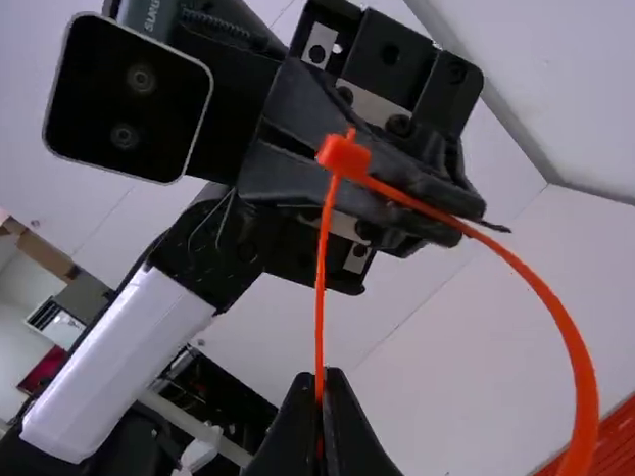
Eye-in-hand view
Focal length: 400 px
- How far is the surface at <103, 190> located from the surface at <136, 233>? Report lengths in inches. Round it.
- 4 inches.
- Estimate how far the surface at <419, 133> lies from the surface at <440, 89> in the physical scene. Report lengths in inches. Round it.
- 1 inch.
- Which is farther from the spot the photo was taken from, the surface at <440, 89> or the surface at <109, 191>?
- The surface at <109, 191>.
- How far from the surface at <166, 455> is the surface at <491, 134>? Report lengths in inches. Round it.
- 30 inches.
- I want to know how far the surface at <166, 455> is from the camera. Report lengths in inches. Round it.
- 14 inches.
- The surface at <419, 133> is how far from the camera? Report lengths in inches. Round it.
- 5 inches.
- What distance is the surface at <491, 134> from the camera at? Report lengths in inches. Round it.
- 31 inches.
